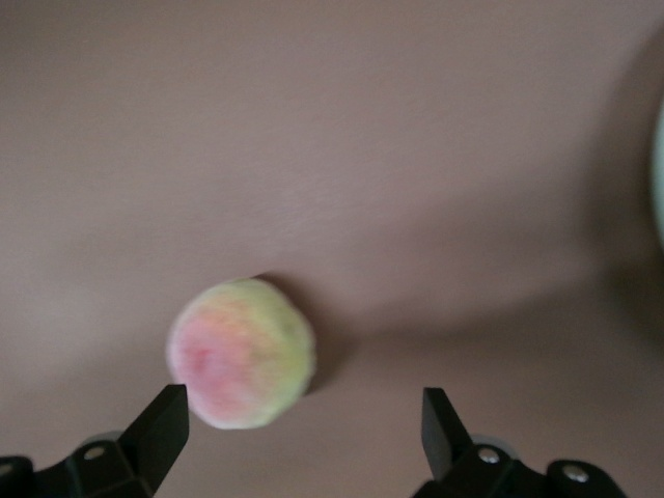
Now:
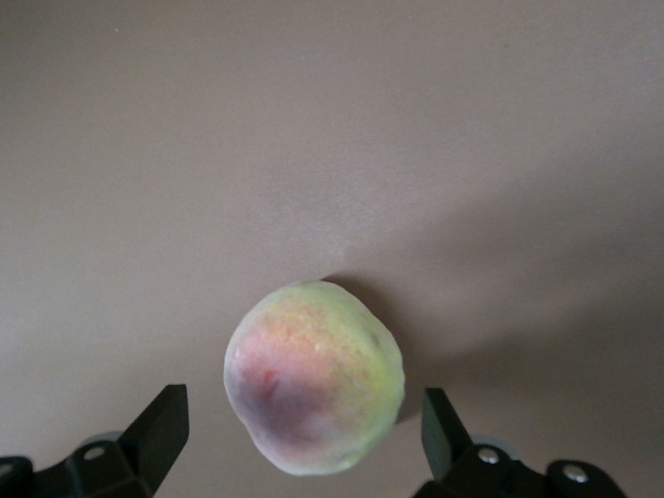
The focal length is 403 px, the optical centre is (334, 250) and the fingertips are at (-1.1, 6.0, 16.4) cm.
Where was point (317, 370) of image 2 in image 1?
[240, 351]
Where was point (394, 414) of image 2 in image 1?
[301, 386]
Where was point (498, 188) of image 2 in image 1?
[400, 213]
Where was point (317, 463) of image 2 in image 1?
[238, 420]
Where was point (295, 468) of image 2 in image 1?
[221, 423]
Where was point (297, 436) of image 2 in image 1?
[222, 399]
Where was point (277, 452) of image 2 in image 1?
[208, 411]
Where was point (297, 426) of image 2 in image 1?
[222, 392]
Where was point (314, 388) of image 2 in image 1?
[236, 364]
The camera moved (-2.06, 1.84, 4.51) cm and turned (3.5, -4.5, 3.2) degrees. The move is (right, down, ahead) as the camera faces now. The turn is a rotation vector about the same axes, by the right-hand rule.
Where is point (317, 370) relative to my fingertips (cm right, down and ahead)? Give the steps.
Same point in image 1: (240, 351)
Lens distortion: small
Corrected for the turn = (240, 351) rotated by (-3.5, 4.5, -3.2) degrees = (278, 380)
Parallax in x = 278 - 317 = -39 px
Pixels from centre = 278 - 334 = -56 px
Depth = (focal length × move right - pixels from centre × move ahead) / parallax = (403 × (-2.06) - (-56) × 4.51) / (-39) = (-830.18 - (-252.56)) / (-39) = -577.62 / (-39) = 14.8 cm
Right of the camera = (x - centre x) × depth / focal length = (317 - 334) × 14.8 / 403 = -0.6 cm
Down from the camera = (y - centre y) × depth / focal length = (370 - 250) × 14.8 / 403 = 4.4 cm
Offset = (right, down, depth) - fingertips = (-0.6, 4.4, 14.8) - (-1.1, 6.0, 16.4) = (0.5, -1.6, -1.6) cm
Is that point where the fingertips would close? maybe
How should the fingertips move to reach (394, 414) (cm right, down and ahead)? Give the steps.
Same point in image 1: (301, 386)
Lens distortion: small
Corrected for the turn = (301, 386) rotated by (-3.5, 4.5, -3.2) degrees = (341, 414)
Parallax in x = 341 - 394 = -53 px
Pixels from centre = 341 - 334 = 7 px
Depth = (focal length × move right - pixels from centre × move ahead) / parallax = (403 × (-2.06) - 7 × 4.51) / (-53) = (-830.18 - 31.57) / (-53) = -861.75 / (-53) = 16.3 cm
Right of the camera = (x - centre x) × depth / focal length = (394 - 334) × 16.3 / 403 = 2.4 cm
Down from the camera = (y - centre y) × depth / focal length = (414 - 250) × 16.3 / 403 = 6.6 cm
Offset = (right, down, depth) - fingertips = (2.4, 6.6, 16.3) - (-1.1, 6.0, 16.4) = (3.5, 0.6, -0.1) cm
Is that point where the fingertips would close? maybe
